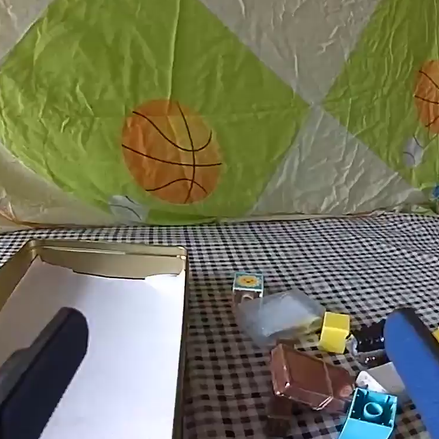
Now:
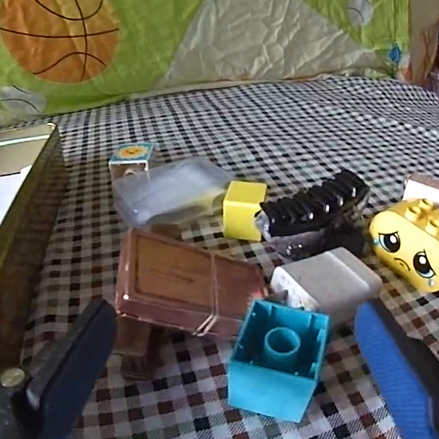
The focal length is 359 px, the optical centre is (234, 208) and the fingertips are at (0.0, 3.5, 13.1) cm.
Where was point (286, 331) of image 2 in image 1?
[374, 404]
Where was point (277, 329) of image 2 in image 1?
[370, 403]
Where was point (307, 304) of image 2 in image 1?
[382, 391]
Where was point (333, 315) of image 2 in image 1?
[399, 397]
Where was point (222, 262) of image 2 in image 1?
[328, 366]
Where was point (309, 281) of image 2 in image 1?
[380, 379]
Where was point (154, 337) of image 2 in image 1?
[291, 410]
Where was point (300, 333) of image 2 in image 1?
[382, 405]
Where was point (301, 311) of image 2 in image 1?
[382, 393]
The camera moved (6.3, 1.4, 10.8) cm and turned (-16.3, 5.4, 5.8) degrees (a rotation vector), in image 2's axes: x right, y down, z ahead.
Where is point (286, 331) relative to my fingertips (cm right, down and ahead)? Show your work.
Match in image 1: (374, 404)
Lens distortion: too large to triangulate
Depth by eye ≈ 12.7 cm
Right of the camera ≈ 1.9 cm
Down from the camera ≈ 4.6 cm
Offset = (right, down, depth) - fingertips = (1.9, 4.6, 12.7) - (0.0, 3.5, 13.1) = (1.9, 1.1, -0.4) cm
If I closed now, would that point be between the fingertips? yes
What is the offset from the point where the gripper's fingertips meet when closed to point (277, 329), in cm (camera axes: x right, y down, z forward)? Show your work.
Match in image 1: (370, 403)
Lens distortion: too large to triangulate
Depth by eye ≈ 12.7 cm
Right of the camera ≈ 1.6 cm
Down from the camera ≈ 4.5 cm
Offset = (right, down, depth) - fingertips = (1.6, 4.5, 12.7) - (0.0, 3.5, 13.1) = (1.6, 1.0, -0.4) cm
If I closed now, would that point be between the fingertips? yes
